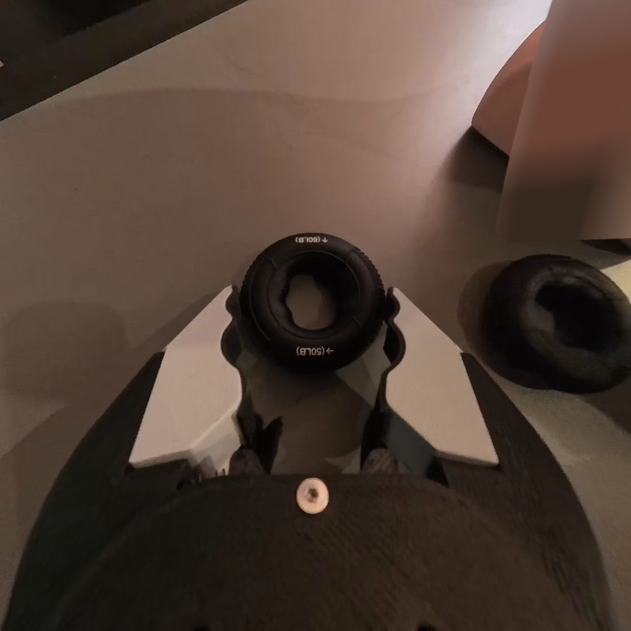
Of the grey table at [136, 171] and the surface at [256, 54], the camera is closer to the grey table at [136, 171].
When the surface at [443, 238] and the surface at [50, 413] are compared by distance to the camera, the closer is the surface at [50, 413].
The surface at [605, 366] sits 5.0 in from the camera.
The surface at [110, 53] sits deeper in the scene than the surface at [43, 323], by 2.3 in.
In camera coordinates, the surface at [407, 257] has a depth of 6.5 in.
